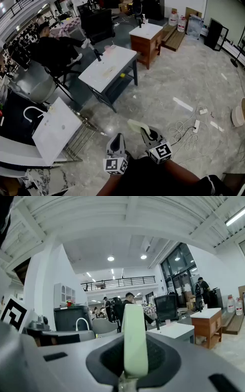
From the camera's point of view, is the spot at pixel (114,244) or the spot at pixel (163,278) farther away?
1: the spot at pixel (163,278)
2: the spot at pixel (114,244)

1

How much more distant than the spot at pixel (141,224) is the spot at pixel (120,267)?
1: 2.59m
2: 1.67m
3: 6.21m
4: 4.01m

3

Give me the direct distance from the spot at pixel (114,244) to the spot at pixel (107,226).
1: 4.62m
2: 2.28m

1

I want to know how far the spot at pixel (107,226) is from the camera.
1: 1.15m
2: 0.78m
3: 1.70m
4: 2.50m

1

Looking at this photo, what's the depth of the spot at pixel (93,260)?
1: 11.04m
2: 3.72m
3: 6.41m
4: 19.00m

3

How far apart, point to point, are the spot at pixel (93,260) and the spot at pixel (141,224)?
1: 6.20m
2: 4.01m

1

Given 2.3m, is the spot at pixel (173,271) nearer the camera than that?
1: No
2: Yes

1

